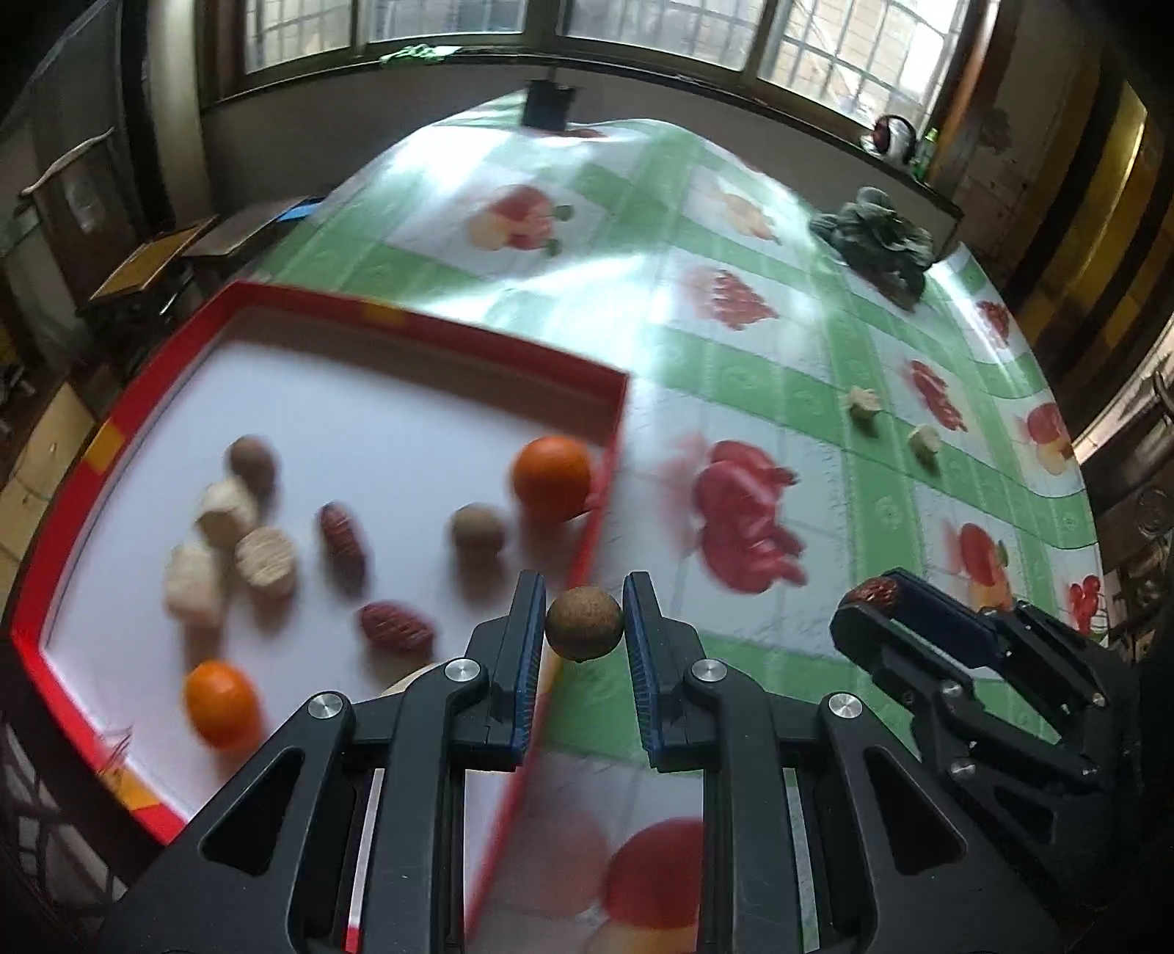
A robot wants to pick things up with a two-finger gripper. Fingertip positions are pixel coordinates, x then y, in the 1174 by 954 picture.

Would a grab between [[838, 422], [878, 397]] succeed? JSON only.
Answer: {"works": true}

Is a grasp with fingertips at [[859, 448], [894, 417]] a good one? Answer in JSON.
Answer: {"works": false, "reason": "misses"}

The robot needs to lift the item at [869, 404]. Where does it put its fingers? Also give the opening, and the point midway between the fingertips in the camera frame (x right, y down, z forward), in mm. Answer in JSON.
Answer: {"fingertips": [[848, 385], [865, 432]], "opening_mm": 43, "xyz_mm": [192, -50, 271]}

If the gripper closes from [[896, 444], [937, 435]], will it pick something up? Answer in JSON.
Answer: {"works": true}

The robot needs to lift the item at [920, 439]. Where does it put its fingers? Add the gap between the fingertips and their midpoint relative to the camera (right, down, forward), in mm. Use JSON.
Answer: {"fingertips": [[903, 422], [938, 469]], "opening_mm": 46, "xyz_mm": [253, -25, 267]}

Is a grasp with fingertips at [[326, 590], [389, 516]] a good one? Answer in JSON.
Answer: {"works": true}

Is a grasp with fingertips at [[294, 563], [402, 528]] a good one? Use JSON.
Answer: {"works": false, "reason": "blocked"}

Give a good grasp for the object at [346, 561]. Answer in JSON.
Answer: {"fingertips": [[329, 602], [365, 494]]}

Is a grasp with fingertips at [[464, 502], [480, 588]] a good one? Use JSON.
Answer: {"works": true}

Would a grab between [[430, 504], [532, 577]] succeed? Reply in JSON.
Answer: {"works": true}

